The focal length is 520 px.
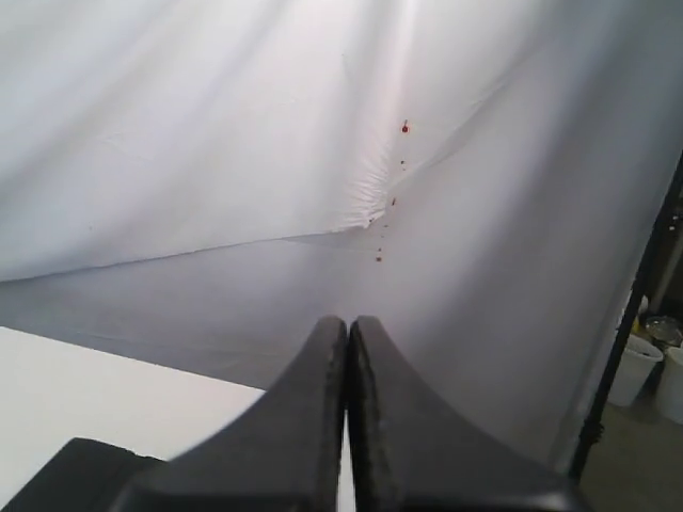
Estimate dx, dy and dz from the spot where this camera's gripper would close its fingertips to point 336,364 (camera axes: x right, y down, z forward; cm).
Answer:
(-0.2, -1.1, -2.8)

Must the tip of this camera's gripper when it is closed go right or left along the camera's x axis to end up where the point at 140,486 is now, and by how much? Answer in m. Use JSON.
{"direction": "left", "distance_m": 0.022}

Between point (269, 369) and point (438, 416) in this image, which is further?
point (269, 369)

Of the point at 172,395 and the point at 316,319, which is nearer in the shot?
the point at 172,395

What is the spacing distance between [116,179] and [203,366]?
1.300ft

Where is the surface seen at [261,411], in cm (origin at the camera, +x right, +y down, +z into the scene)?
(-1.1, 2.5, 7.6)

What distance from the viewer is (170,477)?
0.183ft

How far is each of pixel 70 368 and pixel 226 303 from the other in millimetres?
350

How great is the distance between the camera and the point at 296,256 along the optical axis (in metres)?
0.990

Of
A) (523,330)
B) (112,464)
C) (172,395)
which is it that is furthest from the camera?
(523,330)

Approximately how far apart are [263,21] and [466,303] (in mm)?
623

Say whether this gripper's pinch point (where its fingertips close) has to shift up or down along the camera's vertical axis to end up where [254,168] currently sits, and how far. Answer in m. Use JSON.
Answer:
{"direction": "up", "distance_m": 0.154}

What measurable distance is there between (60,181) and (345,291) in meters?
0.552

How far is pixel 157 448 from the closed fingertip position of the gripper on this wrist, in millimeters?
568

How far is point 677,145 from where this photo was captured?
911mm

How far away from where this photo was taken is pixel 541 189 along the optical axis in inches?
37.37

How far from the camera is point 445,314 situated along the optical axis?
101.4cm

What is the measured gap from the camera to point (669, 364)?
2387 mm

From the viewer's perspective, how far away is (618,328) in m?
0.963

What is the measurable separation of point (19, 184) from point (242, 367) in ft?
1.734

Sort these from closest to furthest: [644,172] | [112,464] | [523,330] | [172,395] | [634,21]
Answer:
[112,464] → [172,395] → [634,21] → [644,172] → [523,330]

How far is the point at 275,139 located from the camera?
0.927 meters

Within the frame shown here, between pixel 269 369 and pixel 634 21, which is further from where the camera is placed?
pixel 269 369

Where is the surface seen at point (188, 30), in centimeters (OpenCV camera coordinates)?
(-25.3, -34.1, 88.2)

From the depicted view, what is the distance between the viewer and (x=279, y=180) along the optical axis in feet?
3.106

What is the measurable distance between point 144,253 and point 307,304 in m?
0.320

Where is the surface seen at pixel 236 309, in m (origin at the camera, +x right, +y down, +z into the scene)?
(-0.201, 0.145, 1.019)
